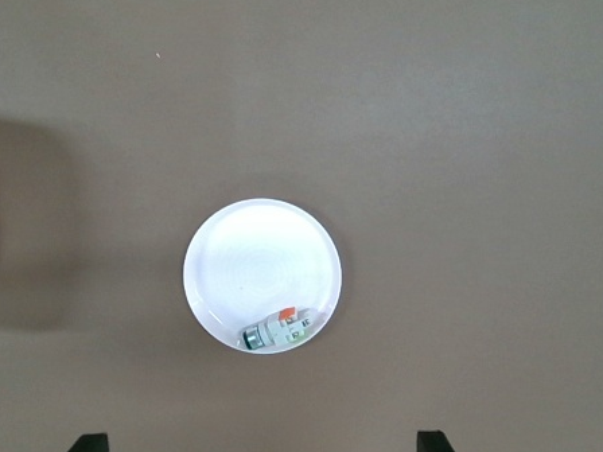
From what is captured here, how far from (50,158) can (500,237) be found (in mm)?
537

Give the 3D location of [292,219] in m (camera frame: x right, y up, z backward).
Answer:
(-0.010, 0.006, -0.604)

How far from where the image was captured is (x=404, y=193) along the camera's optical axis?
0.608m

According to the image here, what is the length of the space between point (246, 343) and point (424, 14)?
42.3 cm

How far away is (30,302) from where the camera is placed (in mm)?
634

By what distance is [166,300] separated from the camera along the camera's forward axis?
0.630 m

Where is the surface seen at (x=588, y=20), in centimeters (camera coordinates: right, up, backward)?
(31.7, 22.6, -58.3)

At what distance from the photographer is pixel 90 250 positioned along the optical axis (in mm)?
626

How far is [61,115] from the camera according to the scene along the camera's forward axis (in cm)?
60.9

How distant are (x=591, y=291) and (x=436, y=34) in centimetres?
35.0

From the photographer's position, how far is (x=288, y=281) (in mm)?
615

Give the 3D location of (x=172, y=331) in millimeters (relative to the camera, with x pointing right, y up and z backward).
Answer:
(-158, -130, -634)

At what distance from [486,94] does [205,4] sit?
1.088 ft

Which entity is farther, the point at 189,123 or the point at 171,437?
the point at 171,437

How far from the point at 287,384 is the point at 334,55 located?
0.393 meters

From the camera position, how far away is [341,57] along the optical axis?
1.949 ft

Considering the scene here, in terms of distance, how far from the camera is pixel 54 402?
0.648 metres

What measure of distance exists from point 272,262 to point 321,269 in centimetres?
5.8

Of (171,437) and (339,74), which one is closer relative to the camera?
(339,74)

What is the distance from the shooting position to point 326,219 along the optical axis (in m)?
0.614
